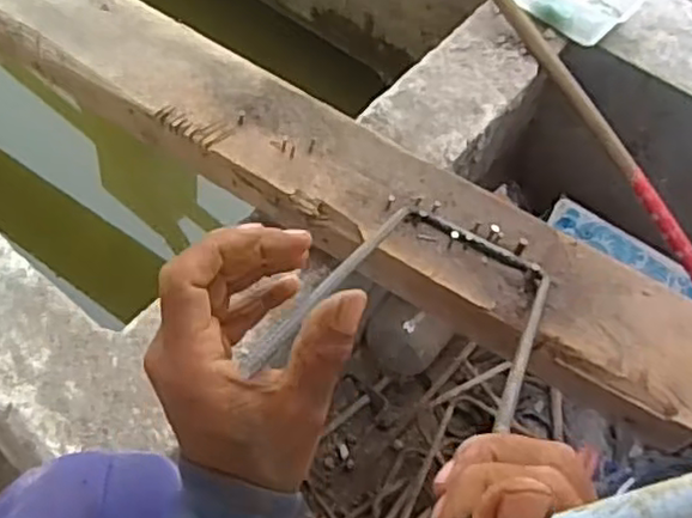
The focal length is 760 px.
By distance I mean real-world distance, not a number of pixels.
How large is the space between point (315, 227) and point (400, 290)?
86 millimetres

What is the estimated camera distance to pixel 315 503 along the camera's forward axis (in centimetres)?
86.1

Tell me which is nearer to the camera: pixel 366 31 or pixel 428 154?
pixel 428 154

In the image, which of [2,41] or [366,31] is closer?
[2,41]

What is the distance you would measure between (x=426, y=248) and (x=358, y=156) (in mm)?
103

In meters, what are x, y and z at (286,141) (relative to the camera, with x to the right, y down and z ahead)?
(-0.053, -0.103, 0.658)

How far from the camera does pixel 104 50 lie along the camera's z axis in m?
0.68

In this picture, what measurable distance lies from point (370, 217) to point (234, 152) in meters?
0.13

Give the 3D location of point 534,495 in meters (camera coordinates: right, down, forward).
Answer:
(0.055, 0.071, 0.251)

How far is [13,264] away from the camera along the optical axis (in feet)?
2.02

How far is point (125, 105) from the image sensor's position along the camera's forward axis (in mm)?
667

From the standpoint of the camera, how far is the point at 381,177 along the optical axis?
658 mm

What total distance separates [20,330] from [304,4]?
2.245ft

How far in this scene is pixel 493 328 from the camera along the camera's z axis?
61.6cm

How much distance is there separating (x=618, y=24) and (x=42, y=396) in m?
0.70

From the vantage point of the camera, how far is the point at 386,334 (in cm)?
94.0

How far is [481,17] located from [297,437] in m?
0.65

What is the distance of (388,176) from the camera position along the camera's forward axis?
0.66 metres

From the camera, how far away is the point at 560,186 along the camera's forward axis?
101.3 centimetres

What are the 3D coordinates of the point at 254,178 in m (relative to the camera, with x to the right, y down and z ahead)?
(-0.080, -0.070, 0.646)
